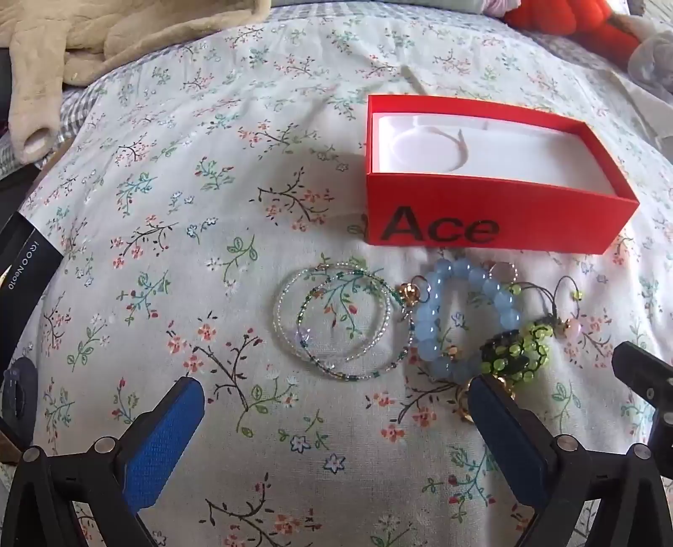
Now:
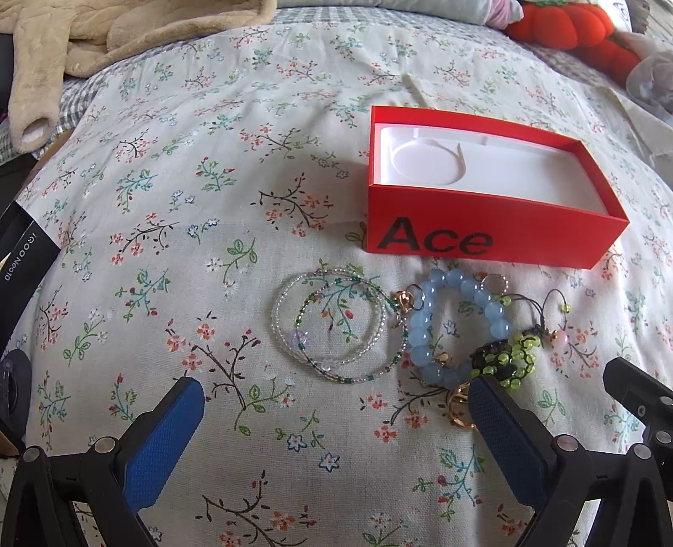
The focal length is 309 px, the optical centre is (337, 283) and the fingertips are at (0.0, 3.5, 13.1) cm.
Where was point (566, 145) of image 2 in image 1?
[571, 127]
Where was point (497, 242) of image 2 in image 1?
[503, 228]
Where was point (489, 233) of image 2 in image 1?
[495, 219]
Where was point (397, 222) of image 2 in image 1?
[399, 211]
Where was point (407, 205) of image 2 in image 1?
[407, 193]
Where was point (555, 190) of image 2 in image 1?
[562, 174]
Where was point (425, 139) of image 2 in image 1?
[426, 126]
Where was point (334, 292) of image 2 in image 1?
[336, 287]
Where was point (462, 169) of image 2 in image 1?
[465, 155]
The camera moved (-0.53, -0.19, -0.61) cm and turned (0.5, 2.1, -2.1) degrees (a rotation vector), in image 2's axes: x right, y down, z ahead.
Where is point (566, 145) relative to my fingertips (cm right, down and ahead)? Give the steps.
Match in image 1: (571, 127)
Lens distortion: too large to triangulate
Estimated depth ≈ 18.2 cm
Right of the camera ≈ 18.8 cm
Down from the camera ≈ -11.3 cm
Offset = (right, down, depth) − fingertips = (18.8, -11.3, 18.2) − (0.0, 3.5, 13.1) = (18.8, -14.8, 5.1) cm
Between the fingers? no
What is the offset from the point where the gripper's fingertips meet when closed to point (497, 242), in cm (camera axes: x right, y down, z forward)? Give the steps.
Match in image 1: (503, 228)
Lens distortion: too large to triangulate
Estimated depth ≈ 17.2 cm
Right of the camera ≈ 9.9 cm
Down from the camera ≈ -2.6 cm
Offset = (right, down, depth) − fingertips = (9.9, -2.6, 17.2) − (0.0, 3.5, 13.1) = (9.9, -6.1, 4.1) cm
Between the fingers? no
